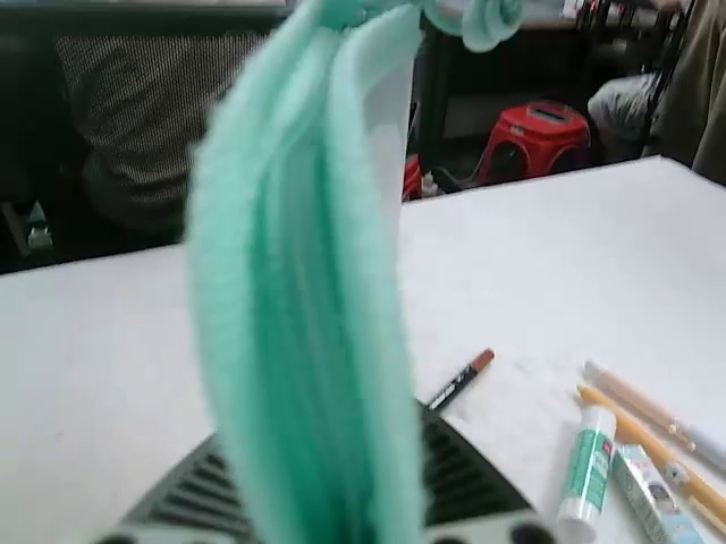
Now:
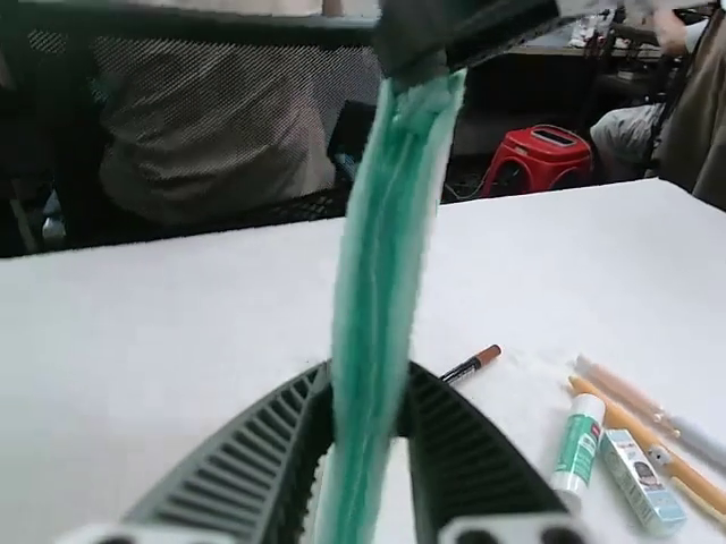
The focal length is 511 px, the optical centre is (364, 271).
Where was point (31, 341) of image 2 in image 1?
[0, 375]
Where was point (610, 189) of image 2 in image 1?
[611, 172]
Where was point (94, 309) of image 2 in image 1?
[67, 335]
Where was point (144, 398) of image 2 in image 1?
[120, 434]
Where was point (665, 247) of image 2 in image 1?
[671, 234]
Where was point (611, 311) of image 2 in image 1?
[618, 308]
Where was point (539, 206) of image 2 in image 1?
[537, 195]
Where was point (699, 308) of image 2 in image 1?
[710, 300]
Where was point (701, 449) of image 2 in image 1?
[719, 461]
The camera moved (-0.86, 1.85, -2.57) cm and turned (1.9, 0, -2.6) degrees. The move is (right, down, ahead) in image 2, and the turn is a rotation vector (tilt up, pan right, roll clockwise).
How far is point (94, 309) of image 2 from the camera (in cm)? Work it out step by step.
In image 1: (67, 335)
Lens distortion: small
Corrected for the turn = (67, 335) rotated by (-1.9, 0, 2.6) degrees = (63, 339)
Shift in x = 63 - 94 = -31 px
Pixels from centre = 63 - 364 = -301 px
Depth = (focal length * move right - pixels from centre * move ahead) / shift = (511 * (-0.86) - (-301) * (-2.57)) / (-31) = (-439.46 - 773.57) / (-31) = -1213.03 / (-31) = 39.1 cm
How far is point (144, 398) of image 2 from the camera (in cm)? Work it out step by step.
In image 1: (120, 434)
Lens distortion: small
Corrected for the turn = (120, 434) rotated by (-1.9, 0, 2.6) degrees = (110, 441)
Shift in y = 441 - 398 = 43 px
Pixels from centre = 441 - 271 = 170 px
Depth = (focal length * move down - pixels from centre * move ahead) / shift = (511 * 1.85 - 170 * (-2.57)) / 43 = (945.35 - (-436.9)) / 43 = 1382.25 / 43 = 32.1 cm
